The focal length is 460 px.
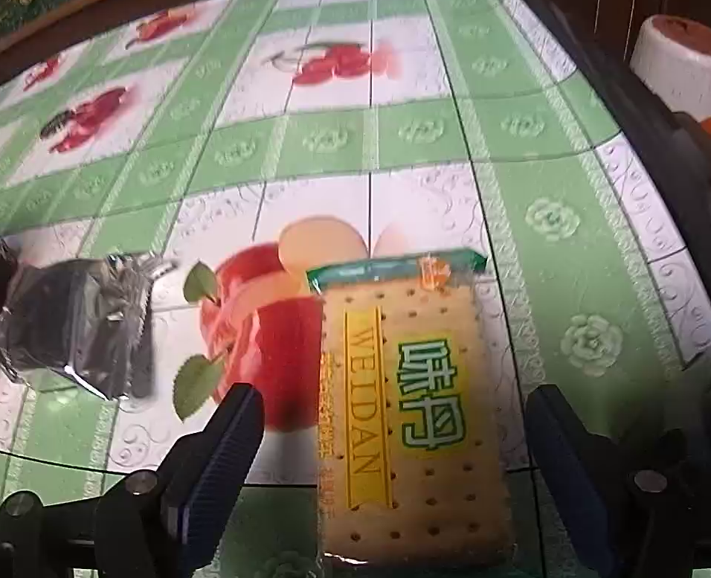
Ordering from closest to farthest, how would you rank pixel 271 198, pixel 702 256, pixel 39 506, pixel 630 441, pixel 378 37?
pixel 39 506 < pixel 630 441 < pixel 702 256 < pixel 271 198 < pixel 378 37

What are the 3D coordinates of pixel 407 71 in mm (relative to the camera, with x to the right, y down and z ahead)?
(30, -132, 256)

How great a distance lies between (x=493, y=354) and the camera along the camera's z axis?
14.2 cm

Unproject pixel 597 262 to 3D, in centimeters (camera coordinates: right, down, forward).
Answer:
(9.0, -0.9, 15.4)

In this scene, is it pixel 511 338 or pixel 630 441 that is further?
pixel 511 338

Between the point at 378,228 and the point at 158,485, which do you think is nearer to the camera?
the point at 158,485

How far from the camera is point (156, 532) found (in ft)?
0.226

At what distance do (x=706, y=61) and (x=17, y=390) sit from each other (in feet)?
3.658

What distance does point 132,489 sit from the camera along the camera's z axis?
0.074 metres

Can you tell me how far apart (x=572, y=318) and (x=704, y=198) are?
0.087 meters

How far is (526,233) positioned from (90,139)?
30.1 centimetres

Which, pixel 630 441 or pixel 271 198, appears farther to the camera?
pixel 271 198

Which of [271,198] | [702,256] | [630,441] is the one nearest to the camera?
[630,441]

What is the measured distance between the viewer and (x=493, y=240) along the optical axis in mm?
169

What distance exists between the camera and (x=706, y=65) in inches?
25.61

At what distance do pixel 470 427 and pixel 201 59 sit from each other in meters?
0.346

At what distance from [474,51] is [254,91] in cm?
14.5

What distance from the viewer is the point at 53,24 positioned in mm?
935

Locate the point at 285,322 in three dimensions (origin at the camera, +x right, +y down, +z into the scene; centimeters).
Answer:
(-2.5, 1.2, 16.2)

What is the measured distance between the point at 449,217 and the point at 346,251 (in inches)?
1.70

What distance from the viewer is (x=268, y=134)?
0.774 feet

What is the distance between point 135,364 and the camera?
0.160 meters

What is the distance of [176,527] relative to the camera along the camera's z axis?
70 mm
